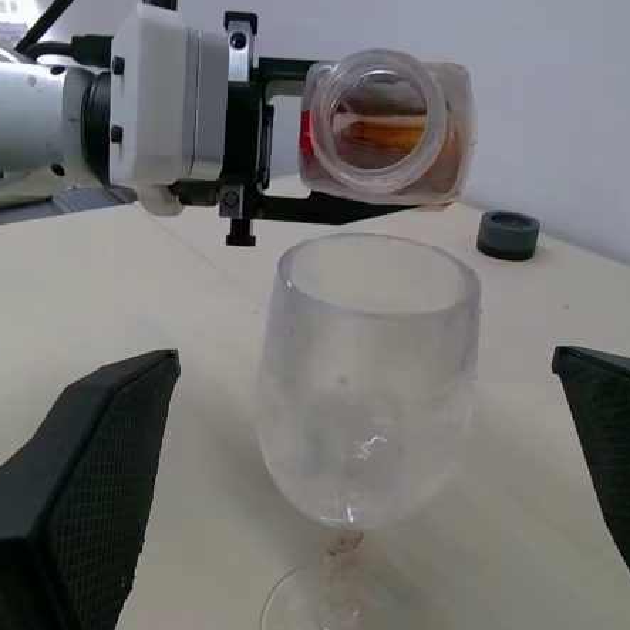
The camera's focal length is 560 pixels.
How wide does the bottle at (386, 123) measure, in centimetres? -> about 5.3 centimetres
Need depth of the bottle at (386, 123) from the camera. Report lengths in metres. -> about 0.176 metres
